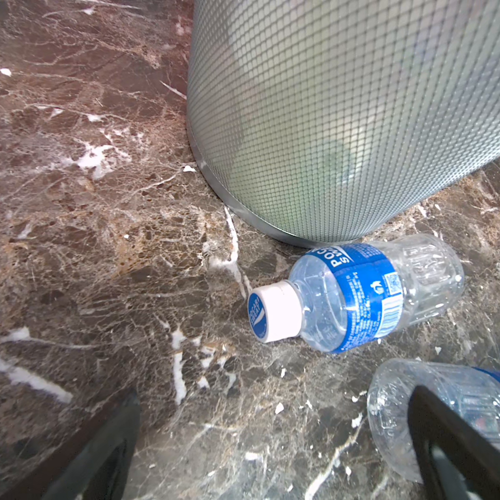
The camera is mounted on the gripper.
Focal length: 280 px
Exchanging the white cap at (273, 303) with the blue-labelled bottle at (356, 290), does the white cap at (273, 303) travel toward the image's right or left side?
Options: left | right
right
If the robot turns its camera a little to the left, does the blue-labelled bottle at (356, 290) move toward the middle of the view?
Options: no | yes
no
